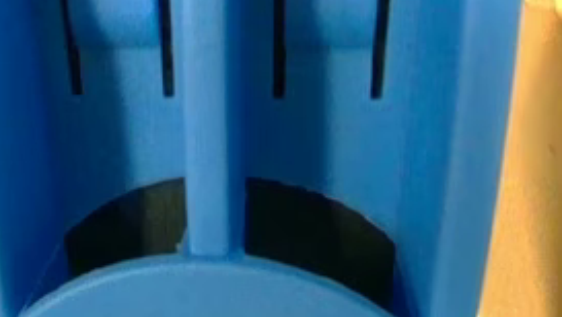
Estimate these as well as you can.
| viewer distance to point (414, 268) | 6.9 centimetres |
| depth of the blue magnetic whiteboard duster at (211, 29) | 5.9 centimetres |
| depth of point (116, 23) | 6.6 centimetres |
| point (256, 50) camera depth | 6.7 centimetres |
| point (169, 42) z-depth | 6.8 centimetres |
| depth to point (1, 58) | 6.3 centimetres |
